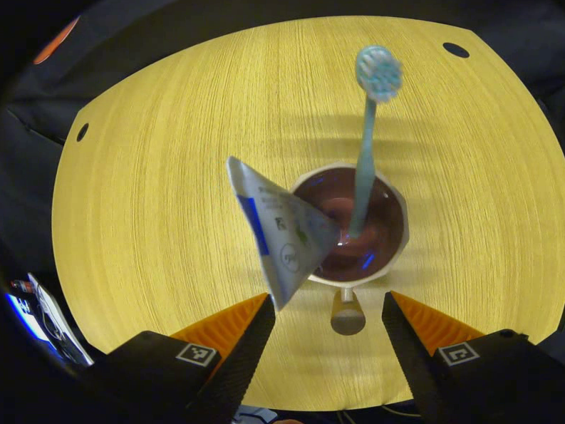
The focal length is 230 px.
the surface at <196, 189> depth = 0.313 meters
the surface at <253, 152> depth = 0.304 meters
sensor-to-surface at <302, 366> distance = 0.247 meters
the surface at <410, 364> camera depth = 0.070 meters
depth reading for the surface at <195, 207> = 0.309 meters
